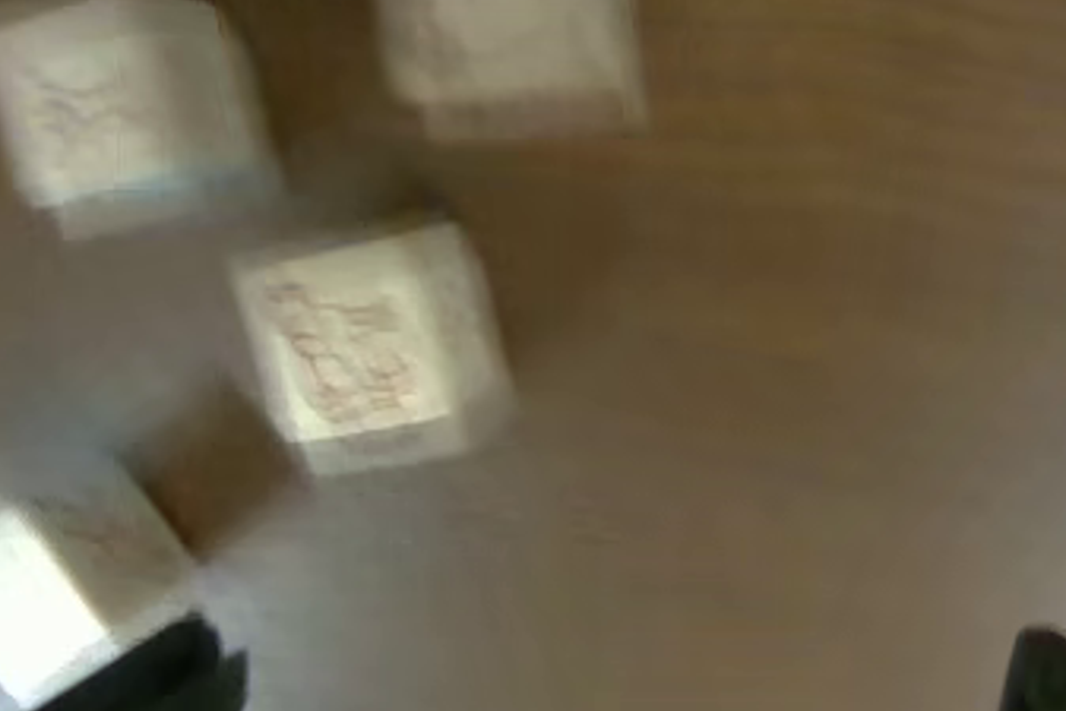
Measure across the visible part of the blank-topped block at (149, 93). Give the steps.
Real size ≈ 4.3 cm
Edge pixels: (3, 130), (248, 69)
Apparent size = √((248 − 3)² + (130 − 69)²) = 252 px
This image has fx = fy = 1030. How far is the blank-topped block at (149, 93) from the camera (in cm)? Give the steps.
Distance = focal length × real size ÷ apparent size = 1030 × 4.3 ÷ 252 = 17.6 cm
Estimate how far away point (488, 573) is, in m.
0.203
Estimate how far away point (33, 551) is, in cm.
18.9
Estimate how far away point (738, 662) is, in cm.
19.5
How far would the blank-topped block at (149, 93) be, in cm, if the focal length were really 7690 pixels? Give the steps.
Distance = focal length × real size ÷ apparent size = 7690 × 4.3 ÷ 252 = 131.2 cm
